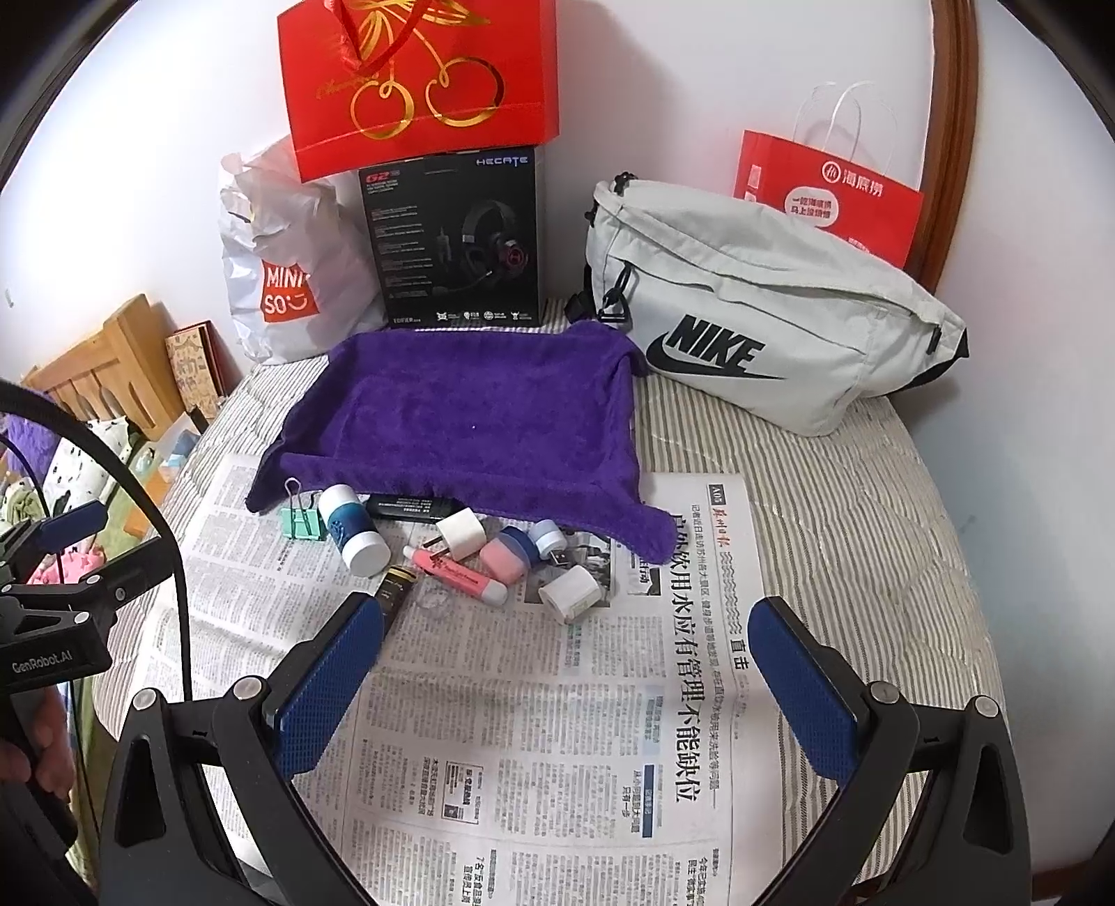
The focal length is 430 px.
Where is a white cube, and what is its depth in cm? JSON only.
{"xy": [573, 593], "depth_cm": 26.9}
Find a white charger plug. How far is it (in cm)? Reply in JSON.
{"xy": [460, 534], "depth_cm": 29.8}
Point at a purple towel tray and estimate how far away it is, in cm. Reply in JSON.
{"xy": [474, 419], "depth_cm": 40.4}
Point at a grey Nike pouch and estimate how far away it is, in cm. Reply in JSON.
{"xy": [760, 307], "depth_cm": 34.4}
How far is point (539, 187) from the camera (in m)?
0.400
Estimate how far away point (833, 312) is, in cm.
31.6
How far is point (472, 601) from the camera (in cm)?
29.0
